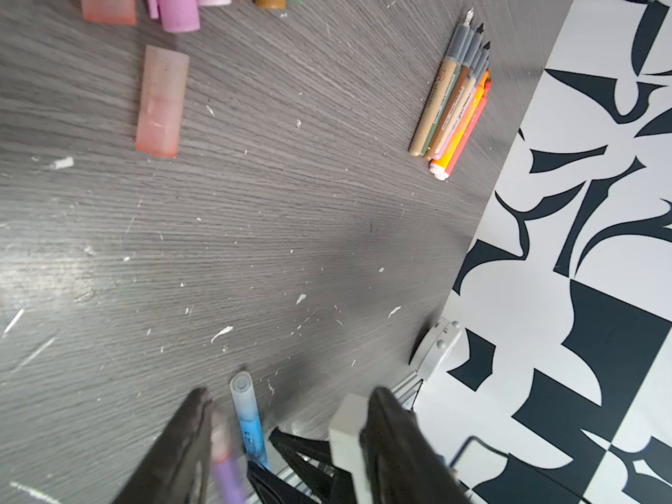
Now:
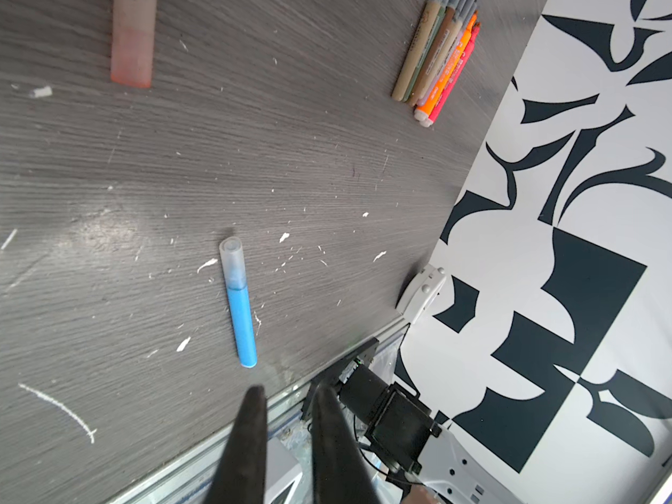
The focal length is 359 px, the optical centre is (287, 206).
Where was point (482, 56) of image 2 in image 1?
[491, 109]
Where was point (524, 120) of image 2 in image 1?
[533, 169]
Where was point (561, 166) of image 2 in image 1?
[574, 216]
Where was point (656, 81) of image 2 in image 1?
[664, 134]
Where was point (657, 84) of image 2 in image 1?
[666, 137]
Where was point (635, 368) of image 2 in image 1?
[671, 435]
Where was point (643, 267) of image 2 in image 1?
[669, 324]
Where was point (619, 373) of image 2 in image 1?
[654, 441]
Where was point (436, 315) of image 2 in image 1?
[451, 371]
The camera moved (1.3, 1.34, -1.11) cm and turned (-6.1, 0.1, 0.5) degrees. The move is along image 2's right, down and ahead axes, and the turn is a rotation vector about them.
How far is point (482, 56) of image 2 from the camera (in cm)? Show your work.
Same point in image 1: (491, 109)
Lens distortion: small, but non-square pixels can throw off triangulation
Depth ~ 47.8 cm
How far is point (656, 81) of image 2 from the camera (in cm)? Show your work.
Same point in image 1: (664, 134)
Lens distortion: small, but non-square pixels can throw off triangulation
Depth ~ 57.6 cm
